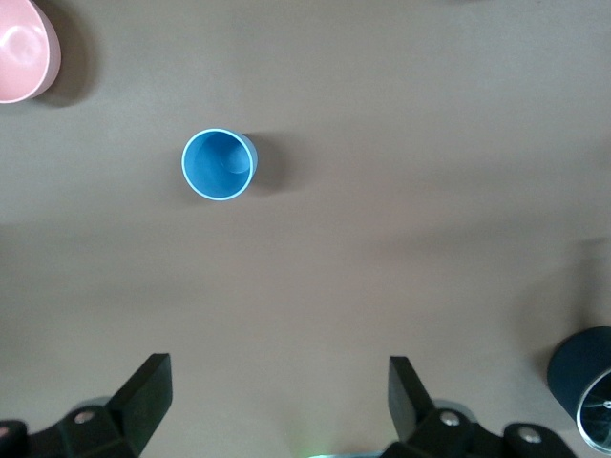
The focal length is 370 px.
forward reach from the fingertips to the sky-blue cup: 35.1 cm
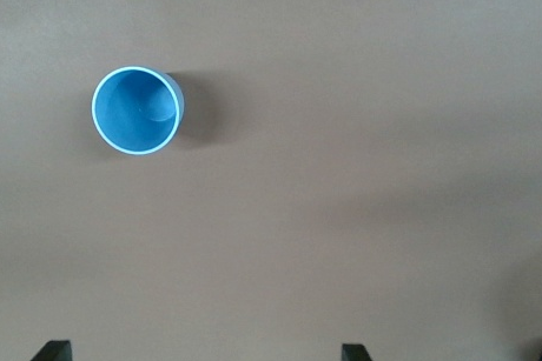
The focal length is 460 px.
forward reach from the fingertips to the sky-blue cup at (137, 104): 35.4 cm
